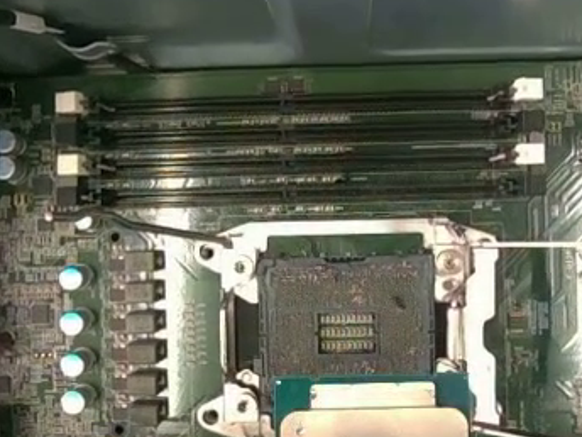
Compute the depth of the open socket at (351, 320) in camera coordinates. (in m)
0.224 metres

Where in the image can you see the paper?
paper not visible

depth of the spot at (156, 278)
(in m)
0.232 metres

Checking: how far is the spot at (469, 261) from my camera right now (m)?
0.218 metres

